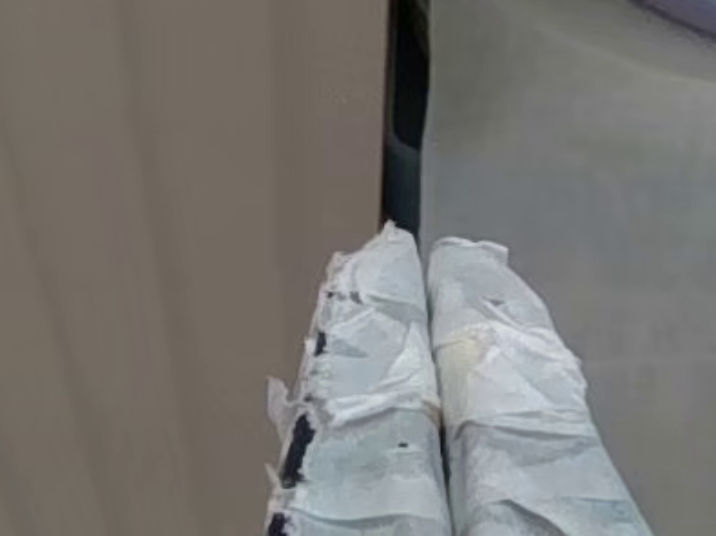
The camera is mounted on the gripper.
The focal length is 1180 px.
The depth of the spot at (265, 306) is 41.7 cm.
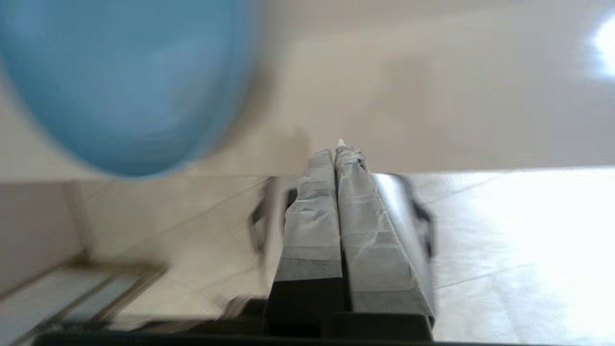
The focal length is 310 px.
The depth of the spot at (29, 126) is 25.2 cm.
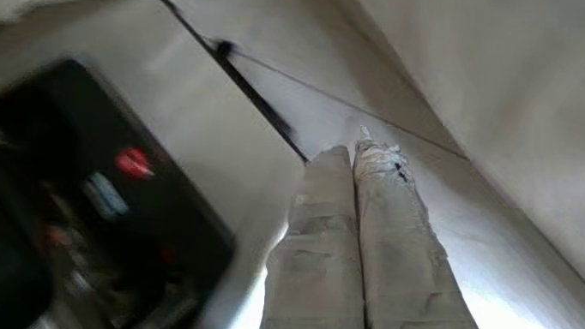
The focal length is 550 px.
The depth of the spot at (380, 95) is 72.1 cm.
